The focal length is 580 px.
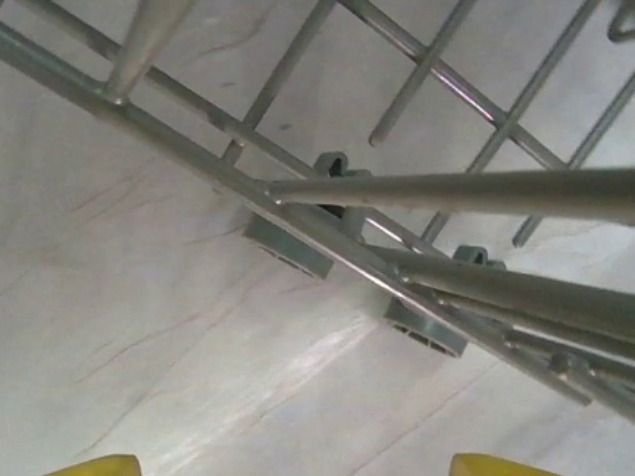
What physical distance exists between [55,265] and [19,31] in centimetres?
6.1

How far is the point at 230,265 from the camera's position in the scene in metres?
0.171

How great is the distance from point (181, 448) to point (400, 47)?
0.467 feet

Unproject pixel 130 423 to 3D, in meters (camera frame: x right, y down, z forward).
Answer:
(-0.055, 0.054, 0.163)

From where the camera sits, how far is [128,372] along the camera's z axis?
162 millimetres

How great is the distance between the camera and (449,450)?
208mm

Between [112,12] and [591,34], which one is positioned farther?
[591,34]

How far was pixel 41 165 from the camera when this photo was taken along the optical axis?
15.0 centimetres

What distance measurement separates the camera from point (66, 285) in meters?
0.154

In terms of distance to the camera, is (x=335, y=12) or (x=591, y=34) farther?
(x=591, y=34)

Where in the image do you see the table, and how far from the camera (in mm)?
(122, 351), 161 mm

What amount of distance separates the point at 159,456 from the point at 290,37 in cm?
13.1

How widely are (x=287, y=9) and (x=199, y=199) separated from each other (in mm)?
62

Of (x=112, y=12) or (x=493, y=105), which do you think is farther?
(x=493, y=105)

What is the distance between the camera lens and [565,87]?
214 millimetres

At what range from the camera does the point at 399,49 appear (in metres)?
0.187

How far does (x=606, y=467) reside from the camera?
0.788 ft

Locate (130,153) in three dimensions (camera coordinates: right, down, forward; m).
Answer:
(-0.052, -0.023, 0.158)
